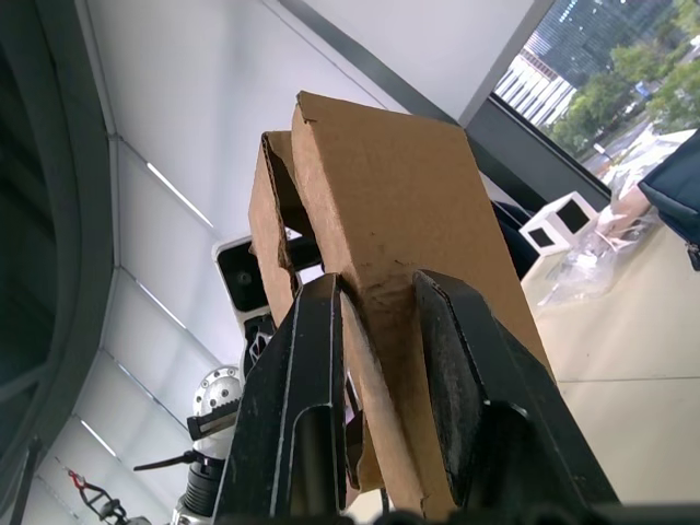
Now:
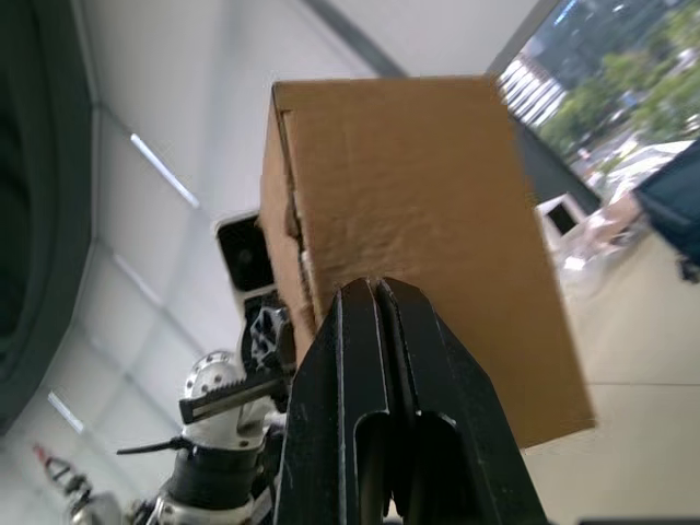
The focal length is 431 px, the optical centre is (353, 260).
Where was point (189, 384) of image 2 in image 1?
[198, 398]
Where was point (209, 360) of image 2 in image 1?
[216, 375]
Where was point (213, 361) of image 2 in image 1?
[220, 376]
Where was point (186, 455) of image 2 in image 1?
[199, 468]
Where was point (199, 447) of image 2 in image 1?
[210, 459]
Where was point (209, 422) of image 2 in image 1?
[219, 436]
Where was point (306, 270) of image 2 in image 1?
moved
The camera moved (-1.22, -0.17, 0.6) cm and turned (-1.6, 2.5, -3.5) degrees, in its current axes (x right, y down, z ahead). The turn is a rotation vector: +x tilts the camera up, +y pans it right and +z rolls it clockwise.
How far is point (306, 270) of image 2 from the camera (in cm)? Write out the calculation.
In image 1: it moved, so can't triangulate
Estimated depth ≈ 10.5 cm
